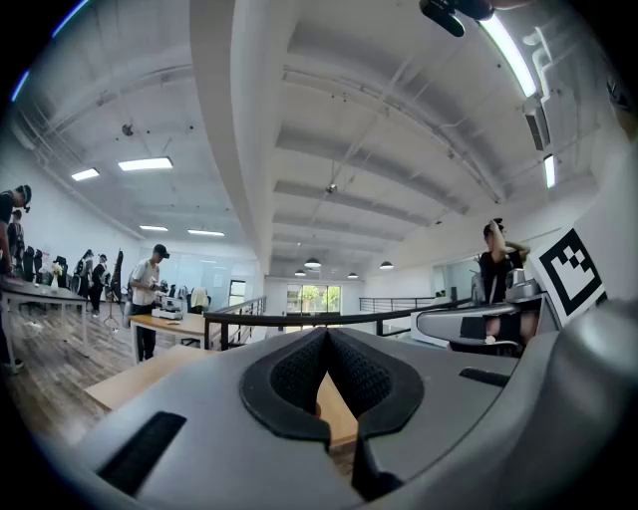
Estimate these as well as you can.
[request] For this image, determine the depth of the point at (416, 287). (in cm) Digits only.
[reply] 563.6
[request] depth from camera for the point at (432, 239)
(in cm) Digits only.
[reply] 523.7
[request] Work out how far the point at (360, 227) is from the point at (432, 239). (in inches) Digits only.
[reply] 115.7
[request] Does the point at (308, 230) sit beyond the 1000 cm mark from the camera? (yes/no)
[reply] no
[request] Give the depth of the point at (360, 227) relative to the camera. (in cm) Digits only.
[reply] 578.6
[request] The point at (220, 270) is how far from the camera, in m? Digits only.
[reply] 4.966
